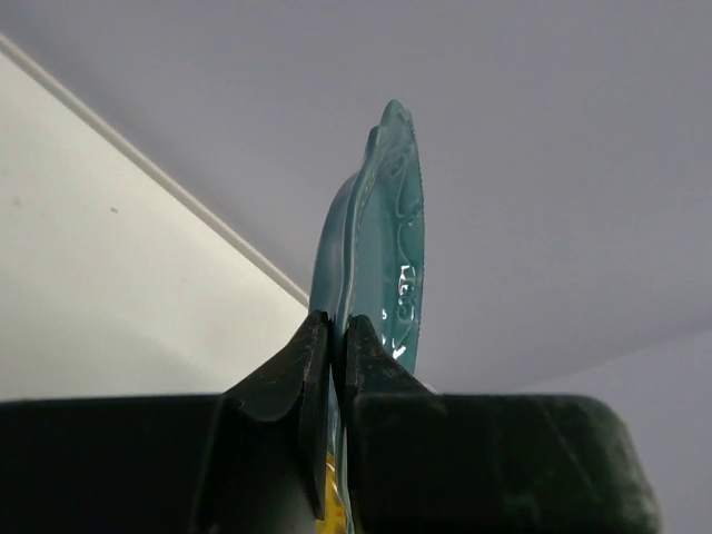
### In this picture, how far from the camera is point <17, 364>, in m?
approximately 0.293 meters

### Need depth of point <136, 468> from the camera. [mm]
approximately 31 millimeters

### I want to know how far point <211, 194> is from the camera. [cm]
approximately 56.6 centimeters

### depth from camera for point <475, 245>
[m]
approximately 0.666 meters

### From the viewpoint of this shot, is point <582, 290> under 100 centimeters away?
yes

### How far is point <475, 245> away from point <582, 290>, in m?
approximately 0.249 meters

